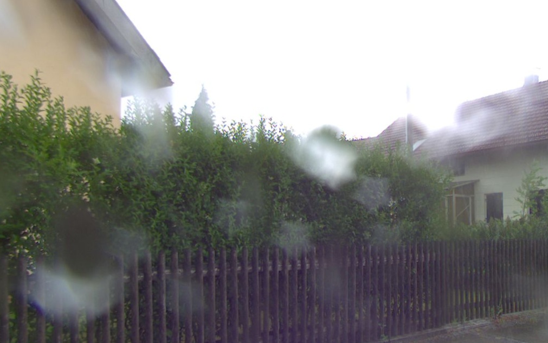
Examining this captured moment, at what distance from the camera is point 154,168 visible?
4.44 m

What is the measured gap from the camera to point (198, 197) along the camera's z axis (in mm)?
4574

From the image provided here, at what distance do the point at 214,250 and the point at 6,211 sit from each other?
1.48 metres

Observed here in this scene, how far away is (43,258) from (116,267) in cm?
48

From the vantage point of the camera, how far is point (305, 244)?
16.8 ft

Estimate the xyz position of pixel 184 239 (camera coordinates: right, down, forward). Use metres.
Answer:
(-0.74, 0.54, 4.53)

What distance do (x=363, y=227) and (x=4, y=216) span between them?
340 centimetres

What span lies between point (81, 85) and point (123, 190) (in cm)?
545

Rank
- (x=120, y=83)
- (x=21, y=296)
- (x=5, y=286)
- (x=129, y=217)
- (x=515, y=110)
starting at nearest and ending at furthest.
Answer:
(x=5, y=286) < (x=21, y=296) < (x=129, y=217) < (x=120, y=83) < (x=515, y=110)

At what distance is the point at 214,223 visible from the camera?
472 centimetres

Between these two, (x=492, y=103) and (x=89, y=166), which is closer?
(x=89, y=166)

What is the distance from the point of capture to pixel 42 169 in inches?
151

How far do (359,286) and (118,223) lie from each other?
2.54 meters

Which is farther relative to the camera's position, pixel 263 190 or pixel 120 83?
pixel 120 83

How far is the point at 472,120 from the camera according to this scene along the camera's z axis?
75.4 feet

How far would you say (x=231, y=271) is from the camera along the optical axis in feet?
14.9

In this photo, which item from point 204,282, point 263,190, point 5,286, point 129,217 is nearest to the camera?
point 5,286

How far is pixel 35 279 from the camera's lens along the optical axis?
368cm

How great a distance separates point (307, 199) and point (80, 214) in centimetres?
219

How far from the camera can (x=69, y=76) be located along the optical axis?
9.13m

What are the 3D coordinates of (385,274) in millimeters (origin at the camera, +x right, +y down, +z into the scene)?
(1259, 1119, 5903)

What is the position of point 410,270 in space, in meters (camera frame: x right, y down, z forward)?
(1.53, 1.06, 5.84)

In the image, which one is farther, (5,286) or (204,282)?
(204,282)
